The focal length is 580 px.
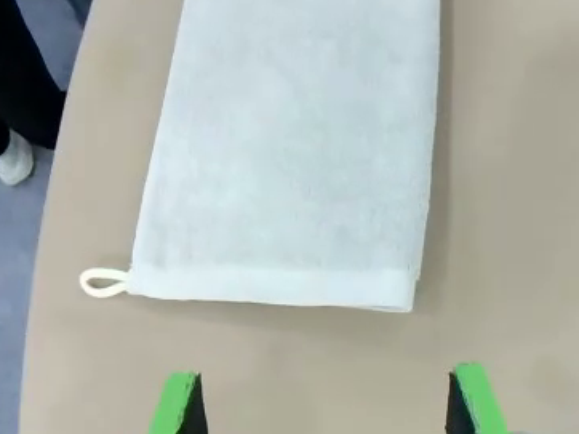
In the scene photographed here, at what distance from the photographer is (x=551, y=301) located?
308 mm

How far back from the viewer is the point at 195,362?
0.34 meters

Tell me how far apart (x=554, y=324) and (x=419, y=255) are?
0.291 ft

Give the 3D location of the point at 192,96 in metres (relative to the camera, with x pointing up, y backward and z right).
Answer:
(0.082, -0.388, -0.066)

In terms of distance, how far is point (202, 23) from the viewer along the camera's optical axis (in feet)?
1.32

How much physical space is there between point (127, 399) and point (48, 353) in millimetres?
67

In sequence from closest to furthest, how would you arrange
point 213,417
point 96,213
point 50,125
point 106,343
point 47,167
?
point 213,417
point 106,343
point 96,213
point 50,125
point 47,167

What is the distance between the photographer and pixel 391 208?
34.0 centimetres

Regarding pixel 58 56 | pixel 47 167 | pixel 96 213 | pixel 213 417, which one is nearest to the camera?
pixel 213 417

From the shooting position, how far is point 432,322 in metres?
0.32

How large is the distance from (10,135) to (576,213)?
137.2 cm

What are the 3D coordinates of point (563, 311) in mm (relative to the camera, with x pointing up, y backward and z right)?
(-54, -305, 157)

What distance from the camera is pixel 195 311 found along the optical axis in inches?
13.71

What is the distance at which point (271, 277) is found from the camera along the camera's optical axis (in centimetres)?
34.2

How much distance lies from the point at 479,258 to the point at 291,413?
140 mm

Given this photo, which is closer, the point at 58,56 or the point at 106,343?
the point at 106,343

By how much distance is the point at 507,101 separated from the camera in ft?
1.13

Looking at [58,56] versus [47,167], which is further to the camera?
[58,56]

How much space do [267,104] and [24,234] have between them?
1.25 m

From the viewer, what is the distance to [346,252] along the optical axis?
0.34 m

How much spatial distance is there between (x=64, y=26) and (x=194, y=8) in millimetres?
1407

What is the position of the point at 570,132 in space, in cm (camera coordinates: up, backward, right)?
(5.4, -33.1, 17.5)

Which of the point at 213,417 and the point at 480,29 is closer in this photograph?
the point at 213,417
